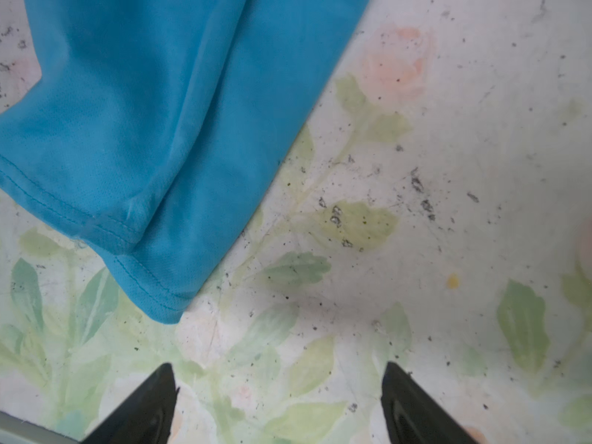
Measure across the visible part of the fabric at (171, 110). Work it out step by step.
Actual span ≈ 16.3 cm
Edges: (32, 32), (276, 169)
Span in pixels = sqrt((276 - 32)^2 + (169 - 32)^2) = 280 px
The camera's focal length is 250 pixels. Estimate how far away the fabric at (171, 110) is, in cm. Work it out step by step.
Distance from the camera = focal length * actual span / span in pixels = 250 * 16.3 / 280 = 14.6 cm
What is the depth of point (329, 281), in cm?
15.7
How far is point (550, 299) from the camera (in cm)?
14.7
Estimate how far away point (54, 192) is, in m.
0.140
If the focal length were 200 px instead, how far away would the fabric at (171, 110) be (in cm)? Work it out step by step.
Distance from the camera = focal length * actual span / span in pixels = 200 * 16.3 / 280 = 11.6 cm
